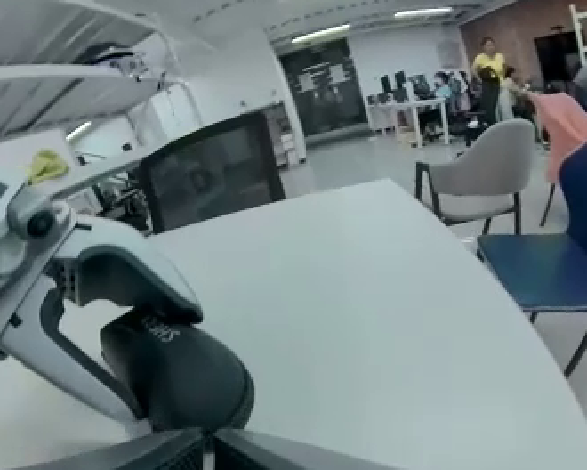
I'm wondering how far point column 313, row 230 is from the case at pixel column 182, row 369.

Roughly 0.316 m in a straight line.

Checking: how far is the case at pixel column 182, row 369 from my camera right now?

0.124 m from the camera.

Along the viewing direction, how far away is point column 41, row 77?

I'd estimate 0.670 m.

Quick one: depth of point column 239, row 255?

Approximately 0.396 m.

